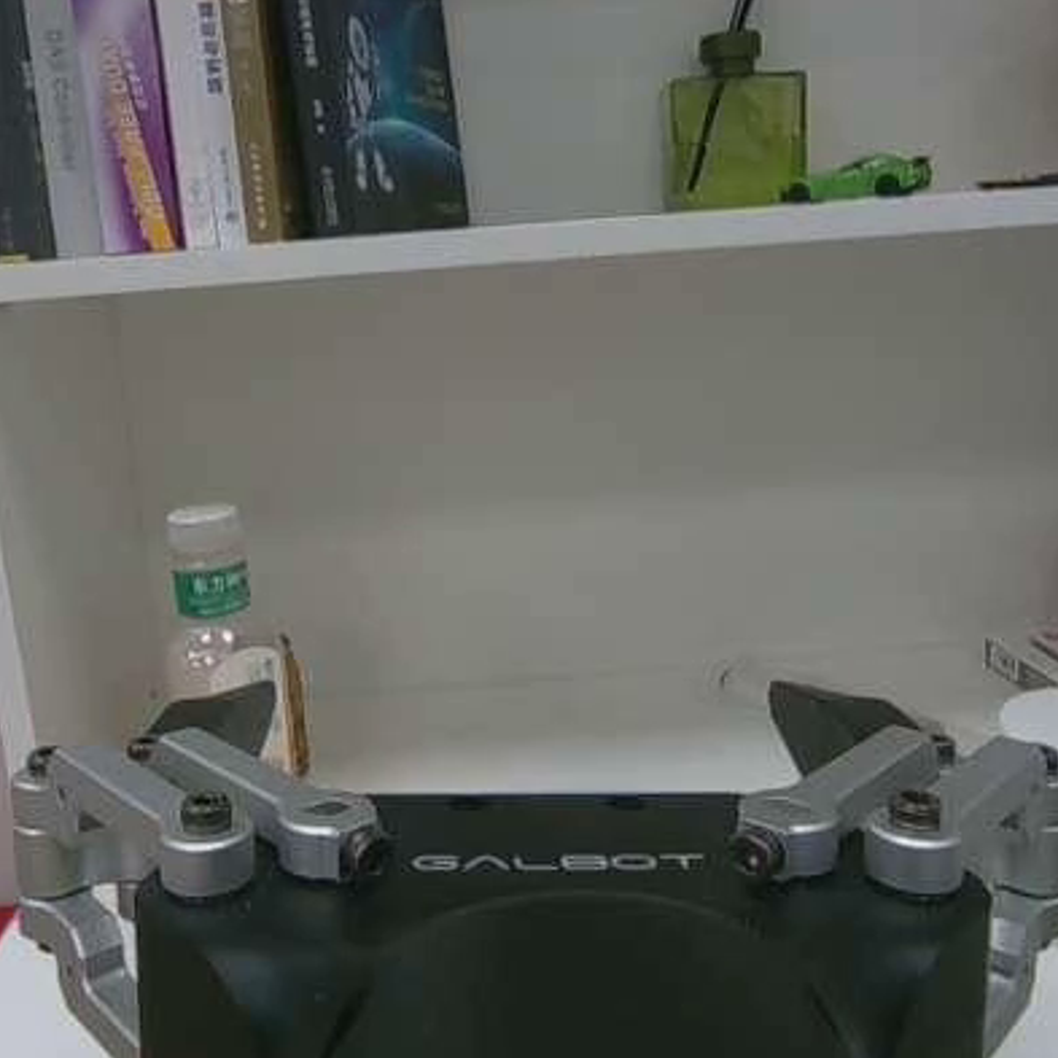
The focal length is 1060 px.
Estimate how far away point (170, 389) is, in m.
0.769
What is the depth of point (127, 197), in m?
0.574
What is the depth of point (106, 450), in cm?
71.9
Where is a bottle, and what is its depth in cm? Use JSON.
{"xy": [730, 119], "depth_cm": 70.3}
